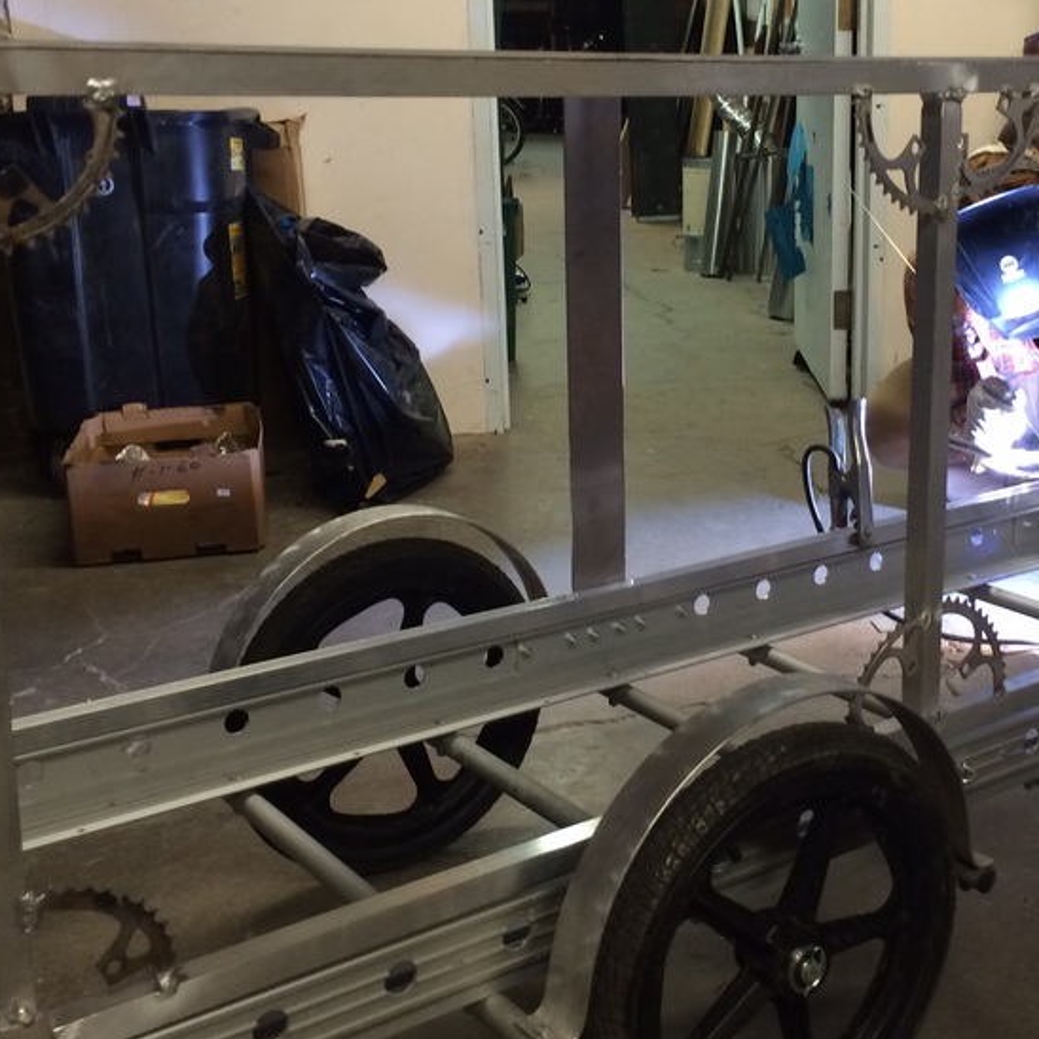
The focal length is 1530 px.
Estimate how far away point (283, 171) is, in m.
4.36
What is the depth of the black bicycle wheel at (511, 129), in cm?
768.2
